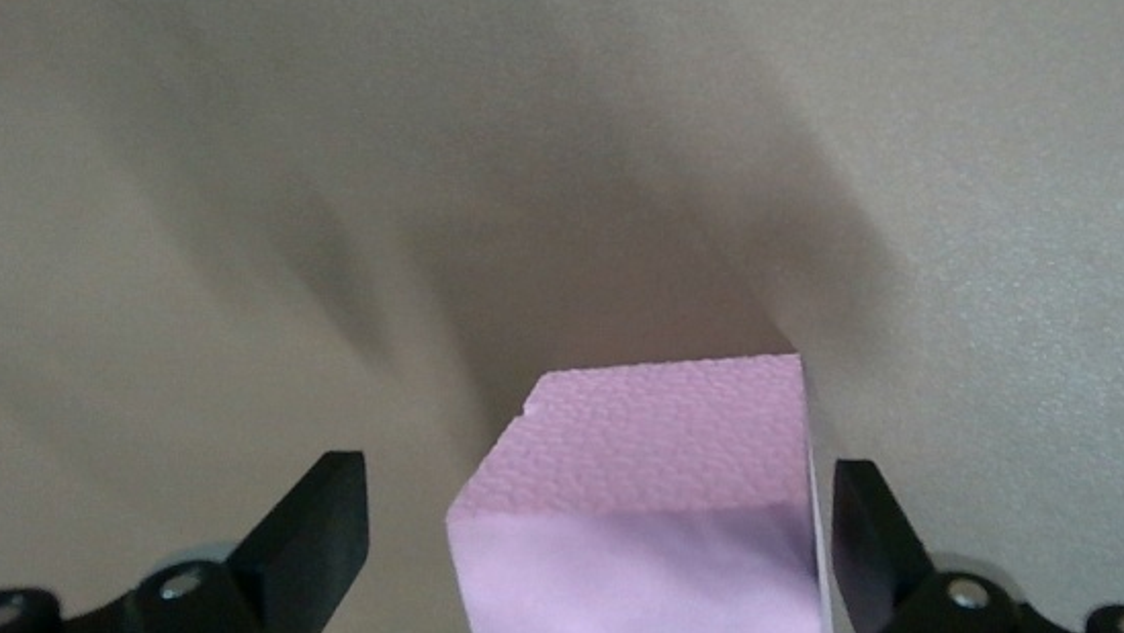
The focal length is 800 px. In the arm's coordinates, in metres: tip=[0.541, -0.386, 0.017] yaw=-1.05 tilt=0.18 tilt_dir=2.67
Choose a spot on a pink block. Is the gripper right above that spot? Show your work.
Pink block: pixel (633, 527)
Where the gripper would land: (601, 499)
Offset right in the image ~ 0.013 m
Offset up in the image ~ 0.017 m (measured in the arm's xy plane; from this camera angle, the point appears below the landing spot)
Image right, in the arm's axes = (cos(yaw), sin(yaw)) = (cos(-1.05), sin(-1.05)) = (0.498, -0.867)
Image up, in the arm's axes = (-sin(yaw), cos(yaw)) = (0.867, 0.498)
Move = offset right * image right + offset up * image up = 0.013 * (0.498, -0.867) + 0.017 * (0.867, 0.498) = (0.021, -0.003) m
Goal = tip + move = (0.541, -0.386) + (0.021, -0.003) = (0.562, -0.389) m
Length of the move = sqrt(0.021**2 + (-0.003)**2) = 0.021 m
Lined up (within 0.02 m)? 0.021 >= 0.02, so no
